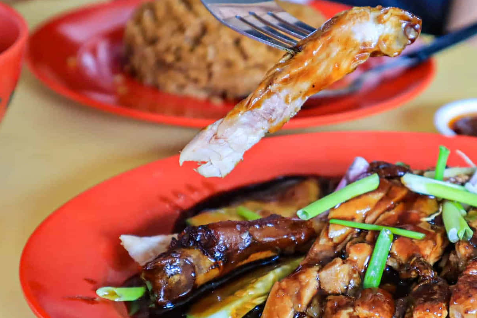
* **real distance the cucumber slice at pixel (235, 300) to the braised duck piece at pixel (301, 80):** 84 millimetres
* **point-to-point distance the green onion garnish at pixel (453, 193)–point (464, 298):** 62 millimetres
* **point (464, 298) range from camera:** 341 millimetres
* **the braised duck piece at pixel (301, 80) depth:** 347 millimetres
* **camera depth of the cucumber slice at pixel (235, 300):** 357 millimetres
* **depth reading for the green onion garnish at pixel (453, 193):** 390 millimetres
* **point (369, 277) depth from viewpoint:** 370 millimetres
